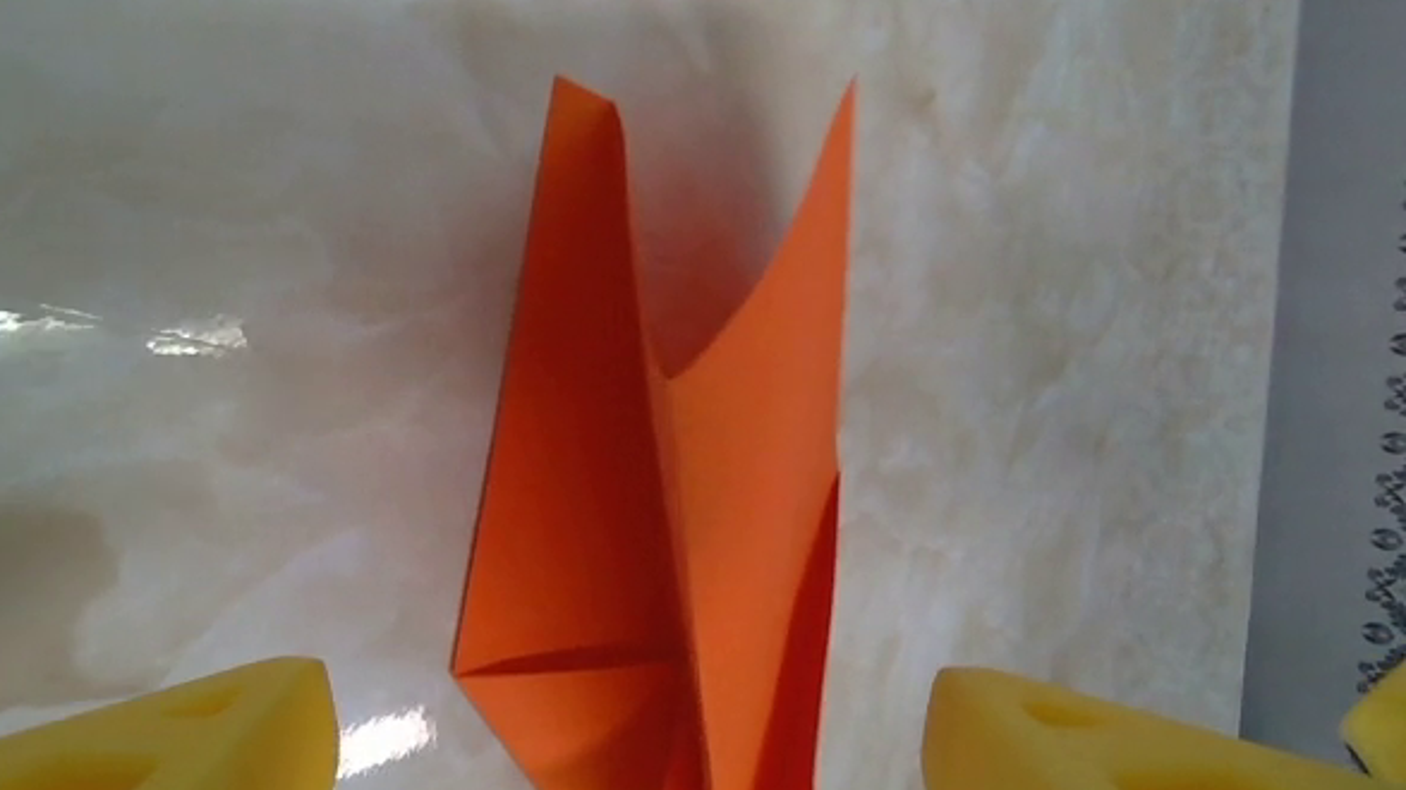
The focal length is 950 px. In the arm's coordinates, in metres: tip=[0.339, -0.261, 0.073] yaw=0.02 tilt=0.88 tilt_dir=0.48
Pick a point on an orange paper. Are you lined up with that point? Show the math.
Orange paper: at (647, 621)
Going straight down, the gripper lands at: (331, 575)
Gap right in the image ~ 0.062 m
Gap up in the image ~ -0.022 m
Image right, in the arm's axes = (cos(yaw), sin(yaw)) = (cos(0.02), sin(0.02)) = (1.000, 0.020)
Image up, in the arm's axes = (-sin(yaw), cos(yaw)) = (-0.020, 1.000)
Move = gap right * image right + gap up * image up = 0.062 * (1.000, 0.020) + (-0.022) * (-0.020, 1.000) = (0.062, -0.021) m
Goal = tip + move = (0.339, -0.261) + (0.062, -0.021) = (0.401, -0.282) m
Length of the move = sqrt(0.062**2 + (-0.021)**2) = 0.065 m
Lined up (within 0.02 m)? 0.065 >= 0.02, so no
